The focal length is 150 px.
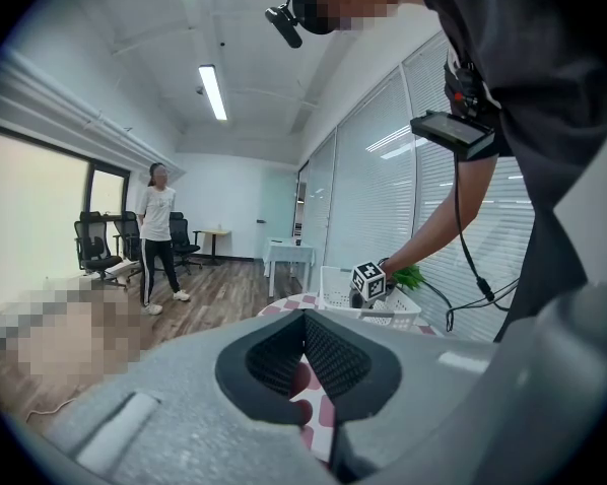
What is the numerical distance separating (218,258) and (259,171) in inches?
92.18

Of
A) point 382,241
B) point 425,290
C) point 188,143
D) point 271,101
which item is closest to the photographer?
point 425,290

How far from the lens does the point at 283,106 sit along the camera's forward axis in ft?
8.479

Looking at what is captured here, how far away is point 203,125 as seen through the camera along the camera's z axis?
287.2 centimetres

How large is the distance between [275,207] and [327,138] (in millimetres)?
2135

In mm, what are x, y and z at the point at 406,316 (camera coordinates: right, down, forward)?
(247, 181, 311)

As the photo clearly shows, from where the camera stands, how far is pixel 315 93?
2.198 m

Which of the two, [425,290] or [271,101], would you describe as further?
[271,101]

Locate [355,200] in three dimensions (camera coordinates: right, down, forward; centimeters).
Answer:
(47.2, -38.0, 131.0)

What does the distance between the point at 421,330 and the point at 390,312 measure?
476mm

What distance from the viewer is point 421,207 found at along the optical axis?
69.7 centimetres

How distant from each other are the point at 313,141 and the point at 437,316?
9.983ft

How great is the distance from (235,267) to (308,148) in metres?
2.971

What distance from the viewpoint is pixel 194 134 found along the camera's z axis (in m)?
2.857

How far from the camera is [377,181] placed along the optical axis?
1.037 m

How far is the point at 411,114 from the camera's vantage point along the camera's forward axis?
65.5 centimetres

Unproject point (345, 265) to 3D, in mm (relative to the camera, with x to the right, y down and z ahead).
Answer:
(398, 219, 1419)

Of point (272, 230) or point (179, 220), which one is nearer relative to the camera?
point (179, 220)

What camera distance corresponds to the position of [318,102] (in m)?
2.361

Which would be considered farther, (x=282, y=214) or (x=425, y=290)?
(x=282, y=214)

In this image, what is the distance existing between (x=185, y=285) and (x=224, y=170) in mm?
2674

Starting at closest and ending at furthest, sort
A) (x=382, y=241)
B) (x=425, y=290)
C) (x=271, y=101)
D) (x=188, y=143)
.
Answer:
(x=425, y=290), (x=382, y=241), (x=271, y=101), (x=188, y=143)

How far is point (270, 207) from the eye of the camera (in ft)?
12.053
